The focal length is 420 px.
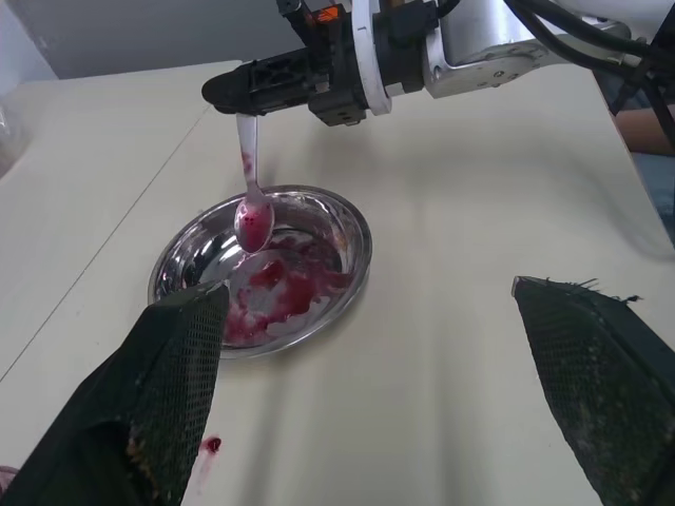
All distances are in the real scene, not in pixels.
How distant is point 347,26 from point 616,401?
0.221 meters

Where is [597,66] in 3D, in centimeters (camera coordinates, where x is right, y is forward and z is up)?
(12.9, 20.3, 9.5)

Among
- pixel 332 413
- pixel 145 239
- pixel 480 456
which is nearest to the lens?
pixel 480 456

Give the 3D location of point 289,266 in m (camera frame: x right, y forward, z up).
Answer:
(-0.030, 0.276, -0.004)

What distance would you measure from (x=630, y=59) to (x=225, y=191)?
0.944ft

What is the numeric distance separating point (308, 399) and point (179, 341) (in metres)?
0.156

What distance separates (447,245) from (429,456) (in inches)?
5.17

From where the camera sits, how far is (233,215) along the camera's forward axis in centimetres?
29.8

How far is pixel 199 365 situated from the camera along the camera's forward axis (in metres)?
0.081

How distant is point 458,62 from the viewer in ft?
0.702

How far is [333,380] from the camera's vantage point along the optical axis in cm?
22.0

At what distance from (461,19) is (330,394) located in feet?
0.661

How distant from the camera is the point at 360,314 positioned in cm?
24.5

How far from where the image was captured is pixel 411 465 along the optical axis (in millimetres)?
185

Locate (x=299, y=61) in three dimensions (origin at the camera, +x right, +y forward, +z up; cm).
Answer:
(-2.0, 23.7, 11.3)

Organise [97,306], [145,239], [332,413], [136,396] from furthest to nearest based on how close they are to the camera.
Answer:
[145,239] → [97,306] → [332,413] → [136,396]

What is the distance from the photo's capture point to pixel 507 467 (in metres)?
0.177

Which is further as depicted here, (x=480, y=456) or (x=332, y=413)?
(x=332, y=413)

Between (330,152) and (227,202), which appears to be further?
(330,152)

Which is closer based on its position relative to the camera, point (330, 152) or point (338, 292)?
point (338, 292)

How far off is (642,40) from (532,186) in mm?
115

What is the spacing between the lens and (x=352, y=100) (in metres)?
0.237

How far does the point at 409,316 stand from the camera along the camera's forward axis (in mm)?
238
